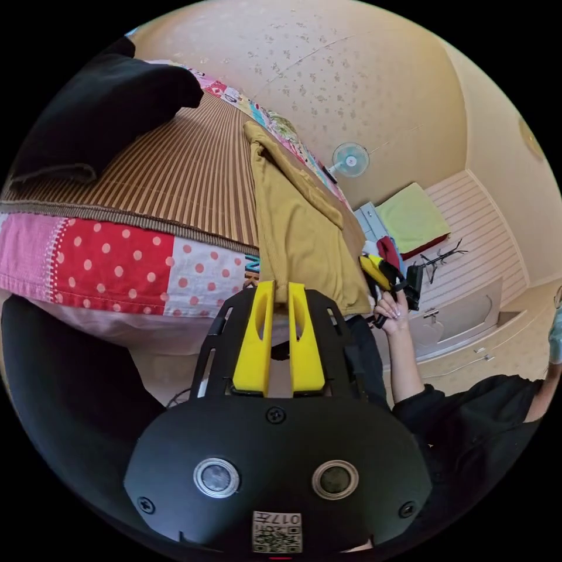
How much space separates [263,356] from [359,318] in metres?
0.498

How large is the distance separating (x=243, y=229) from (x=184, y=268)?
9.6 cm

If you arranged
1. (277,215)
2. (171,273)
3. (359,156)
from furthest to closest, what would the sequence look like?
(359,156) → (277,215) → (171,273)

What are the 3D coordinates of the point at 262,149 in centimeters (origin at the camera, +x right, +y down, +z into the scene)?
(-5.3, -35.2, 34.0)

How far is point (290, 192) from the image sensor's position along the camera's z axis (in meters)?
0.393

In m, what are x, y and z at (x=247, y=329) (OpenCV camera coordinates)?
(-0.018, 0.023, 0.083)

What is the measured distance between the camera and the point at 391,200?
72.45 inches

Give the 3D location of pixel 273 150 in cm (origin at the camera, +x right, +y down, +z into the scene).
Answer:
(-2.5, -36.8, 35.9)

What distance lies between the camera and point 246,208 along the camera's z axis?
0.755 ft

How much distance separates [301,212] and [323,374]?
0.390m

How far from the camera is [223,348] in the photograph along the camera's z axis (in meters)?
0.073

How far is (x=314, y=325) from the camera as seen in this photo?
0.088 m

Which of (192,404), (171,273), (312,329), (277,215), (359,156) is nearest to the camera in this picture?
(192,404)

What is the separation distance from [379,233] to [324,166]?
1092 millimetres

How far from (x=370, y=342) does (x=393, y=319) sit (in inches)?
4.49

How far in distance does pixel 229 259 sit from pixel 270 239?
7.9cm

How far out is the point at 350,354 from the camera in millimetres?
72

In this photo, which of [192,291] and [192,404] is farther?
[192,291]

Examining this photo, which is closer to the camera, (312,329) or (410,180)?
(312,329)

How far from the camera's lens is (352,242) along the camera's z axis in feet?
2.509

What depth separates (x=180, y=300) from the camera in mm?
141

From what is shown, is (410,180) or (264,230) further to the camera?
(410,180)

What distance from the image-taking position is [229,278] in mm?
173
